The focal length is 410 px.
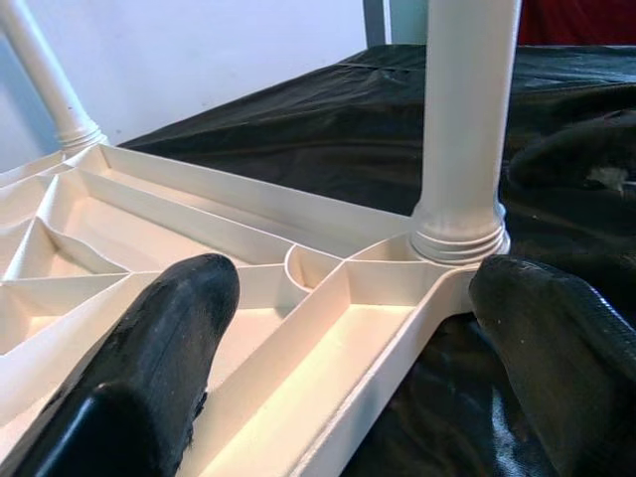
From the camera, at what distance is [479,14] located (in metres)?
0.147

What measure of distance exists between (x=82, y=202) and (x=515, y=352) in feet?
1.274

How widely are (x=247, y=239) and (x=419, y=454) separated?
0.155 m

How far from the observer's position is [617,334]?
0.062m

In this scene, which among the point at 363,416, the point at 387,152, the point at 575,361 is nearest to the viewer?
the point at 575,361

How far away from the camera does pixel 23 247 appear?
28.6 centimetres

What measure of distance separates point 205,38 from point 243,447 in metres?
0.637

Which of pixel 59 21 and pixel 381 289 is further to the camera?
pixel 59 21

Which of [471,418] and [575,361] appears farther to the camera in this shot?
[471,418]

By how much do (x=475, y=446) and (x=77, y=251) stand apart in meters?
0.271

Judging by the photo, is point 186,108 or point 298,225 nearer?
point 298,225

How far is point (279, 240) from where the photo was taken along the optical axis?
0.238 metres

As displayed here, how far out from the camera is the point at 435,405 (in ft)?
0.564

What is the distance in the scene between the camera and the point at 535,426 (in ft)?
0.263

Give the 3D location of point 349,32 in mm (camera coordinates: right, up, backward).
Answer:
(58, 427, -847)

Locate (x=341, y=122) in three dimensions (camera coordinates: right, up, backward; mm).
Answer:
(22, 129, -462)

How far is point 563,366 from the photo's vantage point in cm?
7.0

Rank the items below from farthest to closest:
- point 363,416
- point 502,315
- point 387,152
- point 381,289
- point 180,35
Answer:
1. point 180,35
2. point 387,152
3. point 381,289
4. point 363,416
5. point 502,315

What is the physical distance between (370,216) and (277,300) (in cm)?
7.3

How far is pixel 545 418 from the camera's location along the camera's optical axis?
7.6 cm

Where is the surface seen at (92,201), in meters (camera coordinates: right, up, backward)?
(-0.208, 0.032, -0.367)

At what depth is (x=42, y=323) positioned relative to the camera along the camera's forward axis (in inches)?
9.45

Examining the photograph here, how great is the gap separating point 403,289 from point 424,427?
6.4 centimetres
